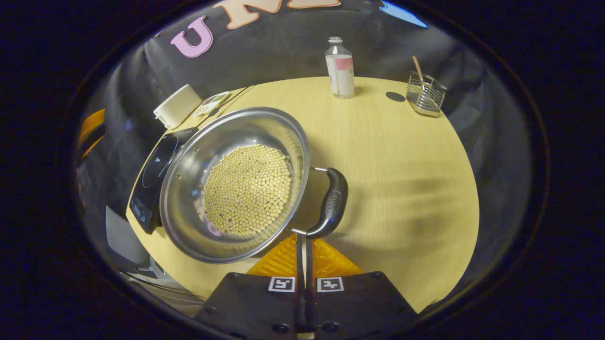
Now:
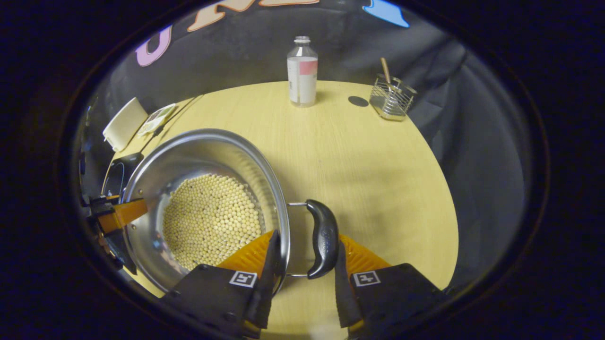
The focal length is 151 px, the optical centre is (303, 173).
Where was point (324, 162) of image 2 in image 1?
[355, 143]
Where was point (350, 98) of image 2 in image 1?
[387, 93]
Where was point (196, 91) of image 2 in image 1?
[246, 82]
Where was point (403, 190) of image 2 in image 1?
[428, 178]
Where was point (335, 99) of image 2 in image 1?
[373, 93]
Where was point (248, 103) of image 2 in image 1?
[295, 94]
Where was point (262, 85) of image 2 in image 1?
[308, 80]
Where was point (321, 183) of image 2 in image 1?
[350, 160]
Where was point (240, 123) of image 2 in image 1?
[287, 110]
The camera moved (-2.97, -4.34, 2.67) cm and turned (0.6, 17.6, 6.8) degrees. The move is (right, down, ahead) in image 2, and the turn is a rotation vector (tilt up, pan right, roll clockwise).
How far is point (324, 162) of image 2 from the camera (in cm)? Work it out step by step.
In image 1: (355, 143)
Lens distortion: too large to triangulate
Estimated depth ≈ 24.5 cm
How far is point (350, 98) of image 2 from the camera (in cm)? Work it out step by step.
In image 1: (387, 93)
Lens distortion: too large to triangulate
Estimated depth ≈ 35.6 cm
